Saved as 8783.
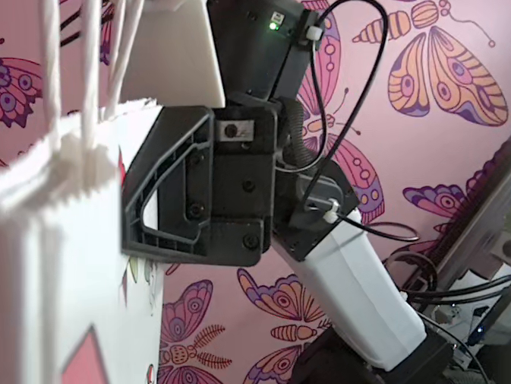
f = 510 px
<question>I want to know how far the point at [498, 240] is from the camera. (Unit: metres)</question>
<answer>0.805 metres</answer>
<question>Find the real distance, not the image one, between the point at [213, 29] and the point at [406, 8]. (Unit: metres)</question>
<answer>0.521 metres</answer>
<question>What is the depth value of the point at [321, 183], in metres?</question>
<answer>0.347 metres</answer>
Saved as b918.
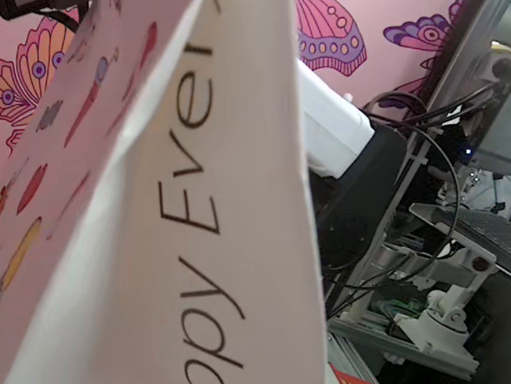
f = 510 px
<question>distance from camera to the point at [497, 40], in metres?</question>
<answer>0.790 metres</answer>
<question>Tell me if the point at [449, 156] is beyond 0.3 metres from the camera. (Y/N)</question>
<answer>Y</answer>
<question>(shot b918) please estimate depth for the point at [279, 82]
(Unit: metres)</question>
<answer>0.083 metres</answer>
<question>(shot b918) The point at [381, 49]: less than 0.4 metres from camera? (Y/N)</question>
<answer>N</answer>
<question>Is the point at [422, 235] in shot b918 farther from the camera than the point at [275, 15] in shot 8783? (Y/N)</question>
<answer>Y</answer>
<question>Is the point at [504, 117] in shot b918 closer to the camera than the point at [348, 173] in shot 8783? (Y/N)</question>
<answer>Y</answer>
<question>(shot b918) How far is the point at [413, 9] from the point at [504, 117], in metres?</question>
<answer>0.197 metres</answer>
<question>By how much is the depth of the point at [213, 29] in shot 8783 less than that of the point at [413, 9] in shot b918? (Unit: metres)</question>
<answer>0.488 metres</answer>
